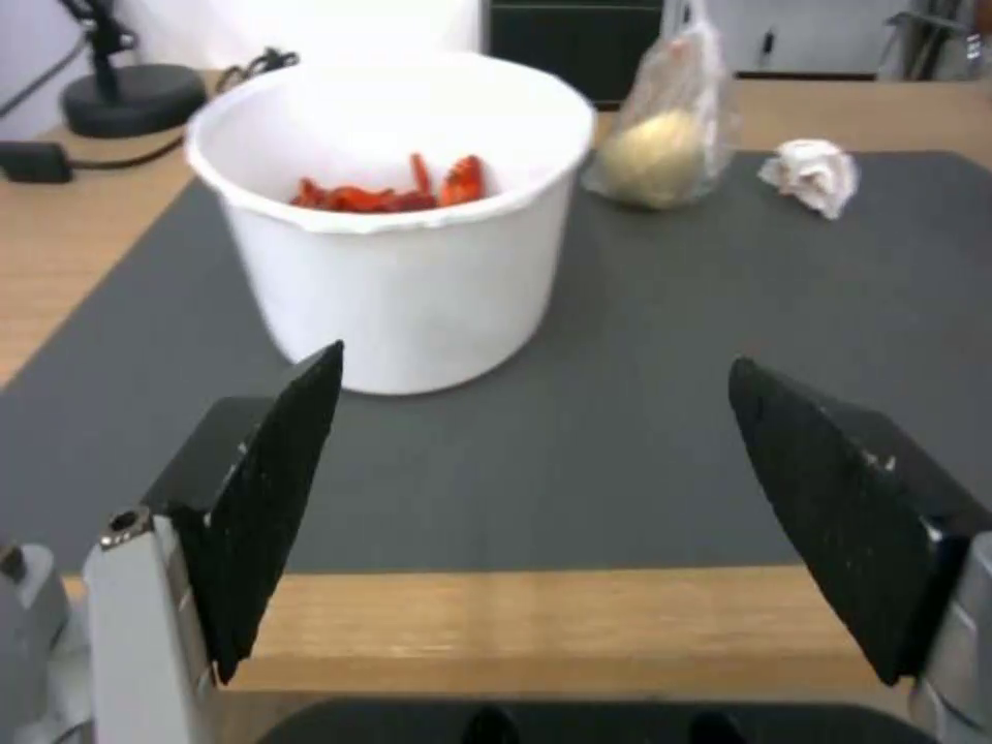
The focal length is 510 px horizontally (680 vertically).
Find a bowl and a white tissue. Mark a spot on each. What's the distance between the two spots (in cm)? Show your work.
Bowl: at (432, 296), depth ≈ 22.5 cm
White tissue: at (814, 172), depth ≈ 41.2 cm
Gap across the image ≈ 30.9 cm
Depth gap = 41.2 - 22.5 = 18.7 cm
Distance = sqrt(gap across the image^2 + depth gap^2) = sqrt(30.9^2 + 18.7^2) = 36.1 cm
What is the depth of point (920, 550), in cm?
7.3
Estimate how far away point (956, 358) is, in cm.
30.8
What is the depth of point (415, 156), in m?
0.37
